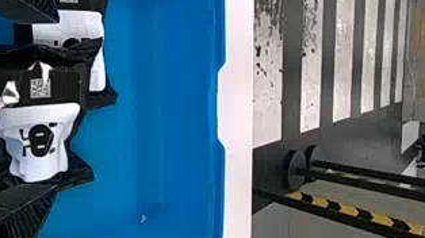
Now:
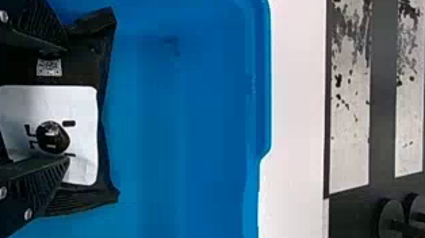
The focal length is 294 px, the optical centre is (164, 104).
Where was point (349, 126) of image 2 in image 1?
[267, 90]
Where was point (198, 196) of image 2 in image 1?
[173, 103]
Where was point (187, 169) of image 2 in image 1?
[164, 85]
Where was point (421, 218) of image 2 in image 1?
[318, 164]
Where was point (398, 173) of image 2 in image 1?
[302, 129]
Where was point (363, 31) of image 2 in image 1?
[277, 8]
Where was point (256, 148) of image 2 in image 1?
[215, 61]
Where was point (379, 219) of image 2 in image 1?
[288, 167]
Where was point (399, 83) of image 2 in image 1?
[304, 54]
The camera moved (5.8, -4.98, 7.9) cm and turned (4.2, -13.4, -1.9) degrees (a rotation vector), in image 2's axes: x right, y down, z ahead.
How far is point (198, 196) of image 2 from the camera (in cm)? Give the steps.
Same point in image 1: (173, 103)
Lens distortion: small
Without the rotation = (173, 103) rotated by (-4.2, 13.4, 1.9) degrees = (243, 127)
Parallax in y = 127 − 196 = -69 px
Pixels from centre = 127 − 104 = 23 px
Depth = (focal length × move down − pixels from centre × move ahead) / parallax = (294 × (-4.98) − 23 × 7.9) / (-69) = (-1464.12 − 181.7) / (-69) = -1645.82 / (-69) = 23.9 cm
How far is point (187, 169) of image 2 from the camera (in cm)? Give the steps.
Same point in image 1: (164, 85)
Lens distortion: small
Without the rotation = (164, 85) rotated by (-4.2, 13.4, 1.9) degrees = (234, 108)
Parallax in y = 108 − 169 = -61 px
Pixels from centre = 108 − 104 = 4 px
Depth = (focal length × move down − pixels from centre × move ahead) / parallax = (294 × (-4.98) − 4 × 7.9) / (-61) = (-1464.12 − 31.6) / (-61) = -1495.72 / (-61) = 24.5 cm
